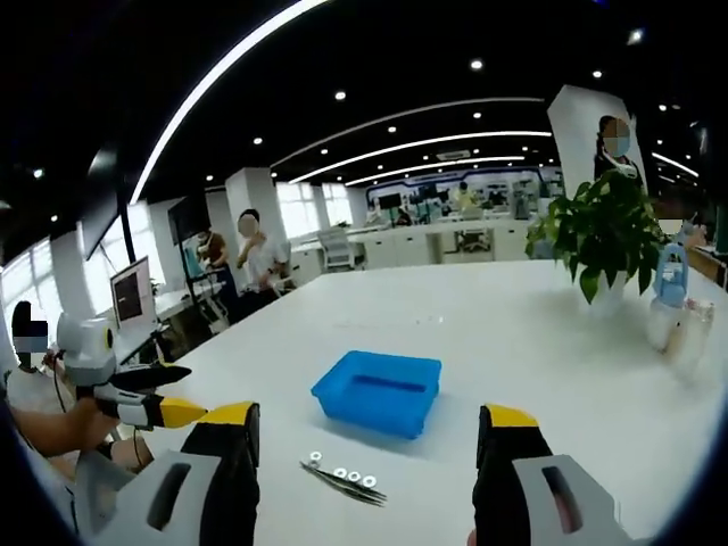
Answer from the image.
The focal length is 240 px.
* **measured depth of the surface at x=512, y=195:** 2.5 meters
* **measured depth of the surface at x=473, y=257:** 3.9 meters
* **measured depth of the surface at x=441, y=231:** 2.6 meters
* **measured depth of the surface at x=518, y=216:** 2.5 meters
* **measured depth of the surface at x=406, y=440:** 0.3 meters
* **est. distance the surface at x=441, y=231 to the surface at x=473, y=257:** 1.7 meters
* **dist the surface at x=406, y=440 to the surface at x=518, y=216:** 3.2 meters
